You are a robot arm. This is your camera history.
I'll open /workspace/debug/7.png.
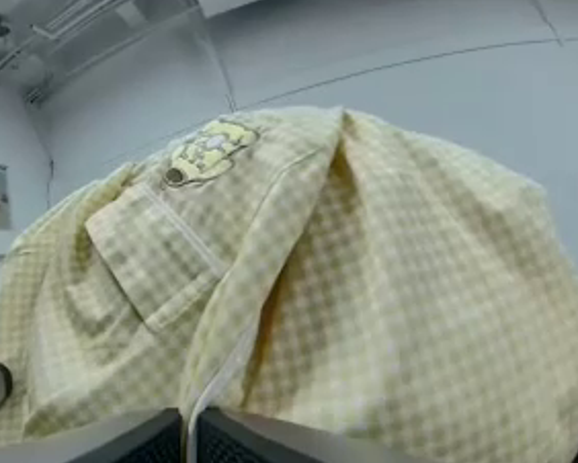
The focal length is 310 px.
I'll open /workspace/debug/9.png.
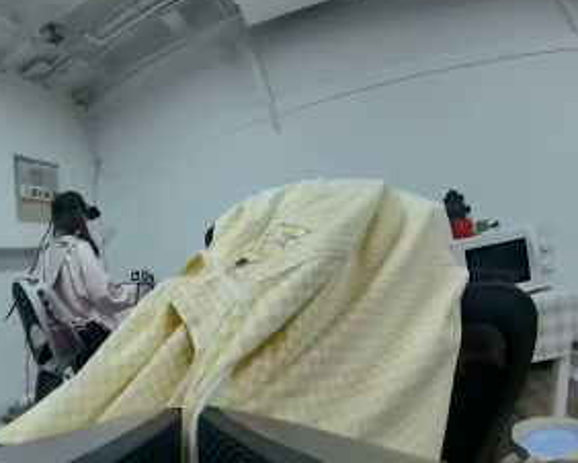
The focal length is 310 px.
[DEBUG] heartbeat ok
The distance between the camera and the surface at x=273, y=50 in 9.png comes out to 241 cm.
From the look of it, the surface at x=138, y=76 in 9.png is 258 cm from the camera.
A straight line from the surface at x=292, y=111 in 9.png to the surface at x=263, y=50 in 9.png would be 61 cm long.
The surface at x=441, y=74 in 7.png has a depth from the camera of 211 cm.
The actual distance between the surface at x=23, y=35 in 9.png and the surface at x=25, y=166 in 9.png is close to 105 cm.
